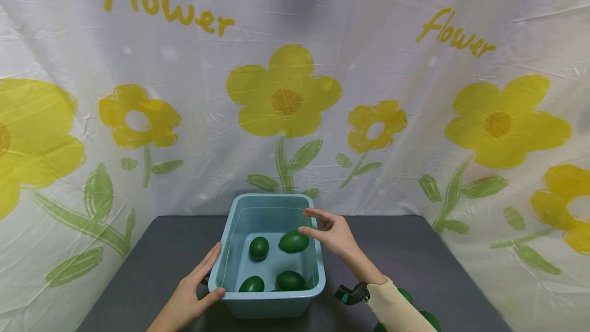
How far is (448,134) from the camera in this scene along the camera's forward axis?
2.234 ft

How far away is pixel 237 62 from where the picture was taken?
0.477 m

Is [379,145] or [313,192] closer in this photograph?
[379,145]

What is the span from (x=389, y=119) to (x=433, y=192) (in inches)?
14.11

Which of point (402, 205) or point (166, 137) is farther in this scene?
point (402, 205)

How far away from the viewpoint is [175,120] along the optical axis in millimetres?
552

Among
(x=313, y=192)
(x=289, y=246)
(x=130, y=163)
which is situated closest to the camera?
(x=289, y=246)

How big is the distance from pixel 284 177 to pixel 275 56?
389 mm

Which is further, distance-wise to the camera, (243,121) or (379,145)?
(379,145)

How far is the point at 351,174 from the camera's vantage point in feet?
2.397

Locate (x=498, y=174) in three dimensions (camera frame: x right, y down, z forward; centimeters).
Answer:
(52.2, 2.3, 58.2)

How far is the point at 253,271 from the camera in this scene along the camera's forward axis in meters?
0.619

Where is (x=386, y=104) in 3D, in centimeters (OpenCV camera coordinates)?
(22.8, -18.1, 58.7)

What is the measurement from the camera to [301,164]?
699mm

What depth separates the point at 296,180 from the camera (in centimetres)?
73.7

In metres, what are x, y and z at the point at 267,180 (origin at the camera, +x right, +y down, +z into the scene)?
(-0.104, 0.051, 0.716)

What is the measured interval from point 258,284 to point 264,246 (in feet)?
0.415

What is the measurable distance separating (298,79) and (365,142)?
0.922 ft

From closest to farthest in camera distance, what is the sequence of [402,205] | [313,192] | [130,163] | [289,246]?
[289,246], [130,163], [313,192], [402,205]

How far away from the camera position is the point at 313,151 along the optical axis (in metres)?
0.677

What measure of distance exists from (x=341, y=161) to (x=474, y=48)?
0.443 m

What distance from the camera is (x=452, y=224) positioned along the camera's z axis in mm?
729

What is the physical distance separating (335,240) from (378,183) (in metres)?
0.404
